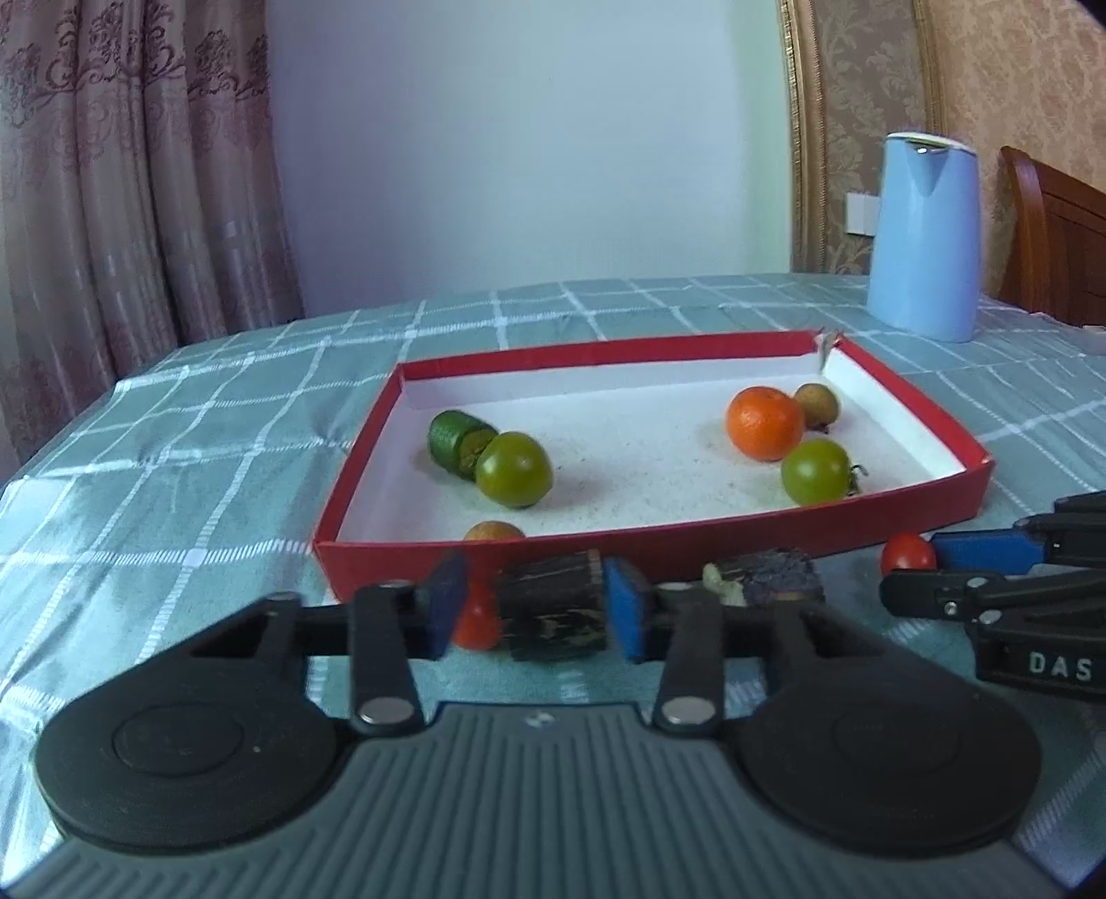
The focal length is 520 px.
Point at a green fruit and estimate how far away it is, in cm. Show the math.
Position in the image: (512, 469)
Edges: (487, 444), (541, 498)
Span in pixels = √((541 - 487)² + (498 - 444)²) = 76 px
Physical span ≈ 3.5 cm
Distance from the camera = focal length · physical span / span in pixels = 520 · 3.5 / 76 = 23.9 cm
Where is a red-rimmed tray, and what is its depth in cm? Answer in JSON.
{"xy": [650, 485], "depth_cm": 25.3}
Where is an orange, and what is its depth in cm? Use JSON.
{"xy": [766, 422], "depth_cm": 25.2}
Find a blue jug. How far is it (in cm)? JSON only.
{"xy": [923, 285], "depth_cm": 43.9}
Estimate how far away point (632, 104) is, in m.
0.956
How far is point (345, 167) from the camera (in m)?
1.085
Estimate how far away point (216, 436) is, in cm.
33.9
